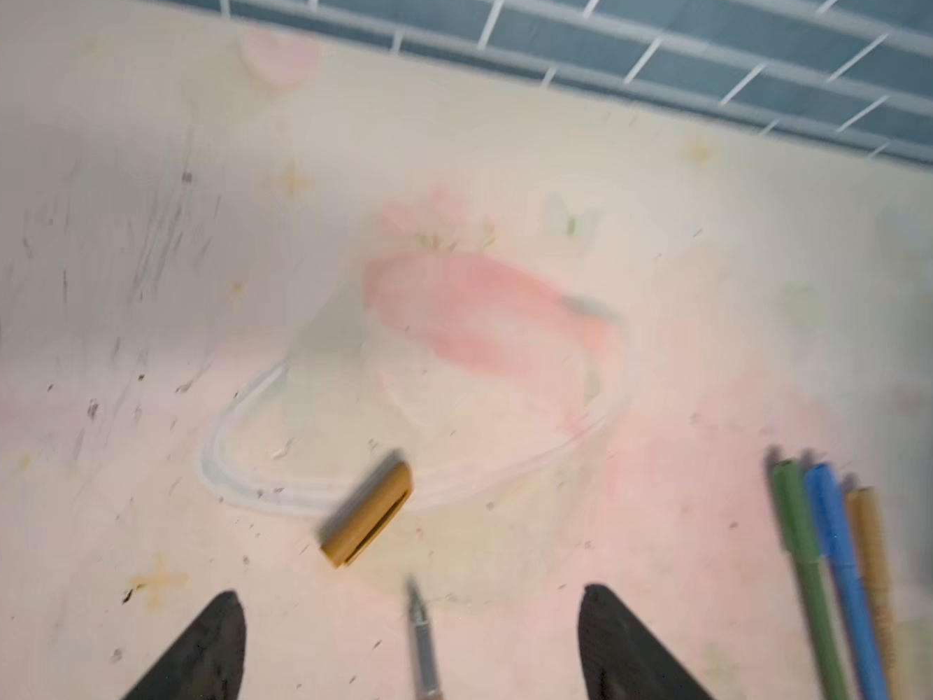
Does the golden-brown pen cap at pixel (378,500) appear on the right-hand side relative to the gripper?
no

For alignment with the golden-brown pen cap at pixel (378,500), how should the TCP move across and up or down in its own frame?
Move 1.8 centimetres left and 10.0 centimetres down.

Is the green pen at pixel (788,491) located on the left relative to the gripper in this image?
no

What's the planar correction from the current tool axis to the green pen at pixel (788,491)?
The gripper should go 24.3 centimetres right and 13.6 centimetres down.

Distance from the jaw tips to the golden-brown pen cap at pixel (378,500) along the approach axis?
Looks like 12.1 centimetres.

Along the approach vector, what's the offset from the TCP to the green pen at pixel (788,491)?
16.3 centimetres from the fingertips.

